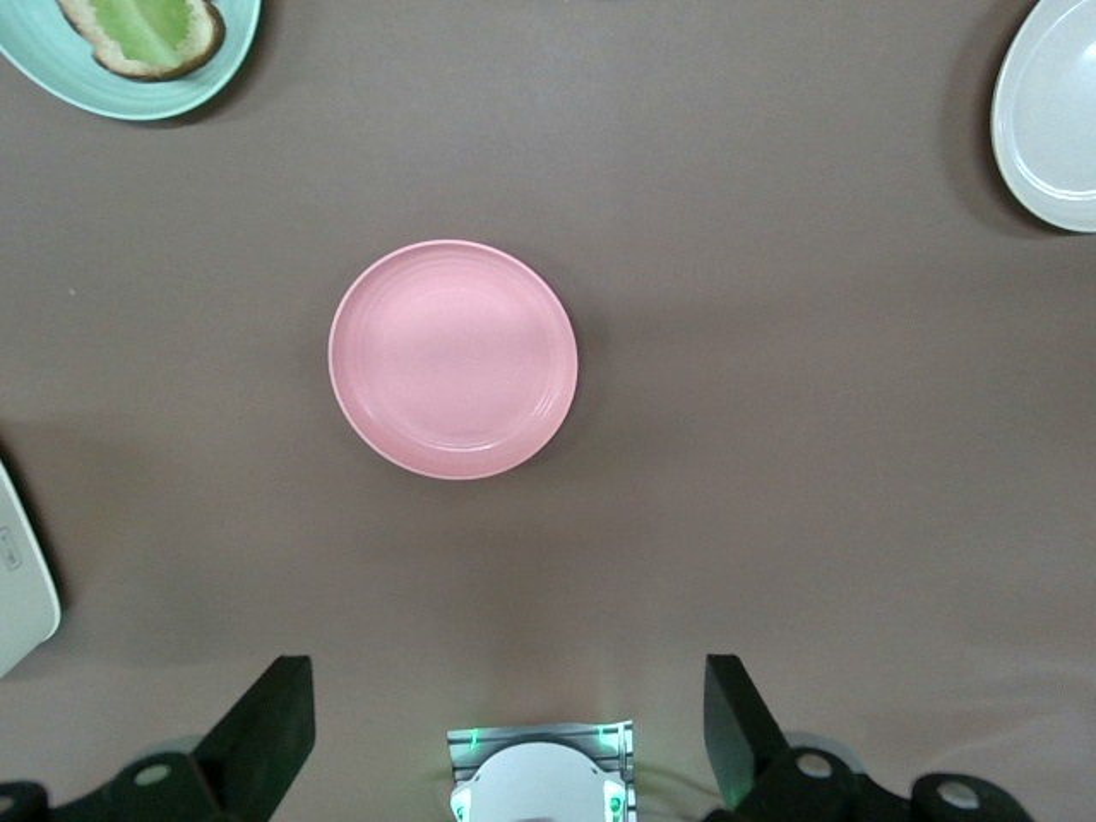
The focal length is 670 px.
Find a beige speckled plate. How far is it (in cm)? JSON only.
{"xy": [1055, 110], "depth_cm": 48.7}
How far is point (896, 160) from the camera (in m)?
0.506
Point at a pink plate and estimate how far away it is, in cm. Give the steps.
Position in the image: (451, 360)
Edges: (327, 360), (577, 360)
Apparent size = 577 - 327 = 250 px
Physical size ~ 20.0 cm
Distance from the camera = focal length * physical size / apparent size = 670 * 20.0 / 250 = 53.6 cm
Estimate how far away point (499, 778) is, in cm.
67.1
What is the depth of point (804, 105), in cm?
49.2
